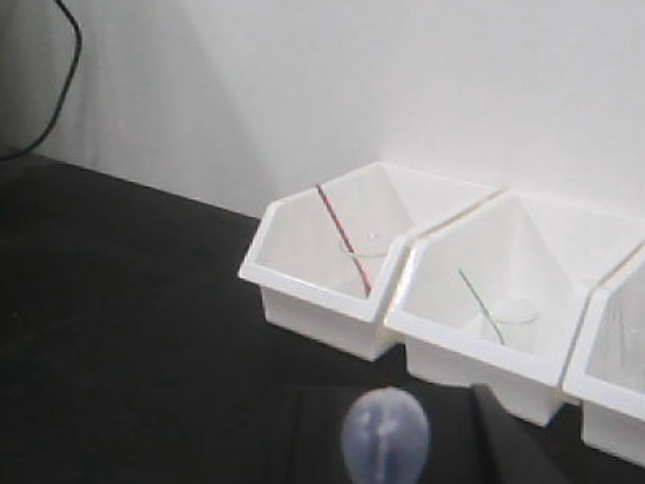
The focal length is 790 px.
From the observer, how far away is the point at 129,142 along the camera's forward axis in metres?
1.135

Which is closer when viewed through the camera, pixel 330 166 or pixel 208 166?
pixel 330 166

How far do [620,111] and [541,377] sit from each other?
0.901 feet

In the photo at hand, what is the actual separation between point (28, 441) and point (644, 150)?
56.0 cm

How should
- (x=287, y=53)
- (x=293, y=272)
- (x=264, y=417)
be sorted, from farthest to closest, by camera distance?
(x=287, y=53) → (x=293, y=272) → (x=264, y=417)

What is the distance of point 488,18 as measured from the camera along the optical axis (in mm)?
748

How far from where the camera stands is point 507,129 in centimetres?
77.2

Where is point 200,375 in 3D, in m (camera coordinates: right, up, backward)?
(-0.102, -0.113, -0.683)

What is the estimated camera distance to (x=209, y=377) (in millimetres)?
680

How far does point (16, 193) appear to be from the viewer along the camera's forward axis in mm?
1126

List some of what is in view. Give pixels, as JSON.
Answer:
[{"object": "clear pipette", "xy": [385, 449]}]

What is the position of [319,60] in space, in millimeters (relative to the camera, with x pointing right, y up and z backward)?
(-3, 204, -889)

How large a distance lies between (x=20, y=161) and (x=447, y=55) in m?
0.737

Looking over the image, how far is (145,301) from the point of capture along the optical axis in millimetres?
812

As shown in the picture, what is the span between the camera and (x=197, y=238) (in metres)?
0.967

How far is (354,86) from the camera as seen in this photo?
2.859 ft

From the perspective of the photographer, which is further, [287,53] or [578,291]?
[287,53]

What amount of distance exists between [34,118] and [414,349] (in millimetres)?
840
